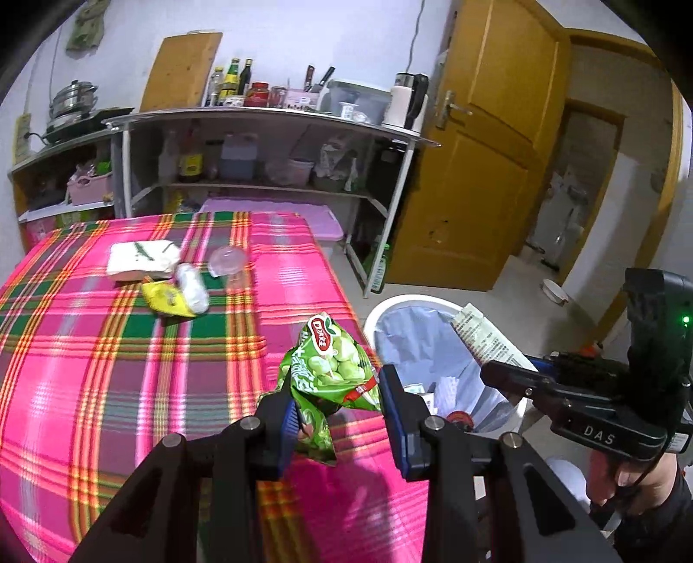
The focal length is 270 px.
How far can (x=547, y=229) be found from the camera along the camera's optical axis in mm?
2463

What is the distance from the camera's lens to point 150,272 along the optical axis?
246 millimetres

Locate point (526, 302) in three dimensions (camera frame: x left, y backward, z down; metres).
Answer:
(-1.335, -1.614, 0.000)

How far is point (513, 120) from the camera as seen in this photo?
85.4cm

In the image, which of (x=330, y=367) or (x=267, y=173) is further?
(x=267, y=173)

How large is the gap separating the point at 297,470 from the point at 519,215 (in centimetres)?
164.4

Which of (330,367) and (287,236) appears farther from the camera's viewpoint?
(287,236)

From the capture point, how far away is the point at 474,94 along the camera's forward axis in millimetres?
773

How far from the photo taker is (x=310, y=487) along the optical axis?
0.462ft

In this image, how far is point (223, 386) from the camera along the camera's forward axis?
18.6 centimetres

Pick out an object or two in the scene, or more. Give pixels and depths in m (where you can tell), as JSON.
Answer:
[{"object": "white napkin pack", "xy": [141, 260], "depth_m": 0.246}, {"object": "clear plastic cup", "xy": [228, 262]}, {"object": "green snack bag", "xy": [331, 368], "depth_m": 0.112}, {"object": "pink plaid cloth", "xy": [108, 368]}, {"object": "yellow packet", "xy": [167, 299], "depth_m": 0.211}, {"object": "bin", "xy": [390, 308], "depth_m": 0.363}]

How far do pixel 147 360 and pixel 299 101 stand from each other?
1.156 m

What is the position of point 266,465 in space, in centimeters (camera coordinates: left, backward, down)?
(2.2, -6.4, 4.7)

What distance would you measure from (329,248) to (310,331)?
836 mm

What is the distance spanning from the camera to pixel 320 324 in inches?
5.11

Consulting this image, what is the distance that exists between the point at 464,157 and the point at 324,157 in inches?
24.52

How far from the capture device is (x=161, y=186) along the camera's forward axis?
88.1 centimetres

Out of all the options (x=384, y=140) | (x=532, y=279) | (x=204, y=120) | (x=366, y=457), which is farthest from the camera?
(x=532, y=279)
